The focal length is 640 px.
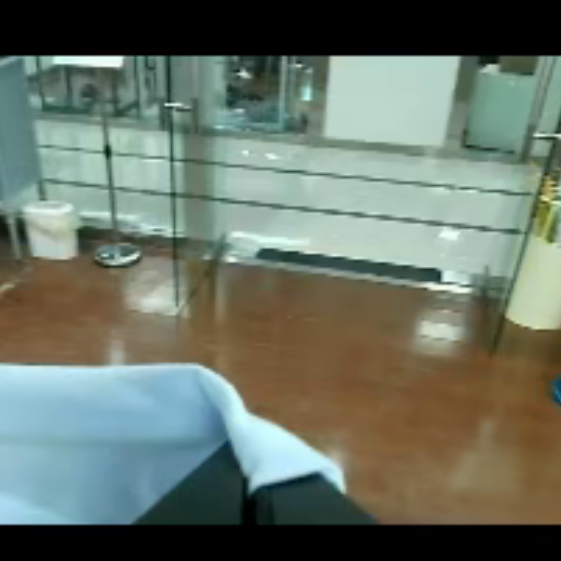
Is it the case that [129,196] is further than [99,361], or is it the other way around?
[129,196]

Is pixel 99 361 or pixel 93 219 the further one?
pixel 93 219

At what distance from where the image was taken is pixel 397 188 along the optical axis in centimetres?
258.3

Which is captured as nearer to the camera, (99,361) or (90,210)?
(99,361)

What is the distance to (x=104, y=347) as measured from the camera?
2.12 m

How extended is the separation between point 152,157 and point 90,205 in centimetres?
41.1

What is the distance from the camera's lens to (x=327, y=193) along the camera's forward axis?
267.2 centimetres

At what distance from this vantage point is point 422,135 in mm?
2459

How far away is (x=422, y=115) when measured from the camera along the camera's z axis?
2.42 m

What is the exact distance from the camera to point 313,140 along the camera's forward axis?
8.486ft

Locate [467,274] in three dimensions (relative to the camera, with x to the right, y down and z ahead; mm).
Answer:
(756, -20, 2648)

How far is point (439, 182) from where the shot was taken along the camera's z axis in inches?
99.65

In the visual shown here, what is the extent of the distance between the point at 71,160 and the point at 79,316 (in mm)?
920

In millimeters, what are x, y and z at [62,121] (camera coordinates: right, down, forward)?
(-949, -693, 2801)

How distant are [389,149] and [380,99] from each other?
19.2 centimetres

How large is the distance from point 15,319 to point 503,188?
185.8 centimetres

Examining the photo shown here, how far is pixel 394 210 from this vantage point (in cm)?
262.9

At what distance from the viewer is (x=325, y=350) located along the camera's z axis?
84.37 inches

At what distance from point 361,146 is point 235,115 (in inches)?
20.43

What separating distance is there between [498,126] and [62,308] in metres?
1.70

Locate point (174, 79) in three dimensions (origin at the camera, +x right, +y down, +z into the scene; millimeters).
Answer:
(-409, -771, 2501)
